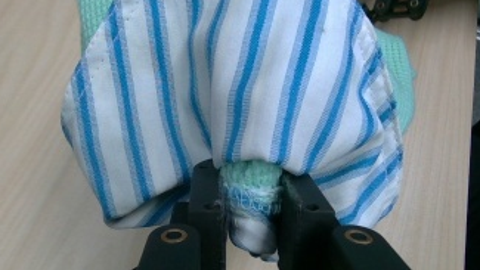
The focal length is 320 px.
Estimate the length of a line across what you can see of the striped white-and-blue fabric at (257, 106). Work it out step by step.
Actual size ≈ 10.0 cm
Opposite edges: (62, 108), (394, 106)
Size in pixels = sqrt((394 - 62)^2 + (108 - 106)^2) = 332 px
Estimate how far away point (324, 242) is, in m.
0.08
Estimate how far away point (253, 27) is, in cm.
8.4
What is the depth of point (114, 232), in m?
0.21
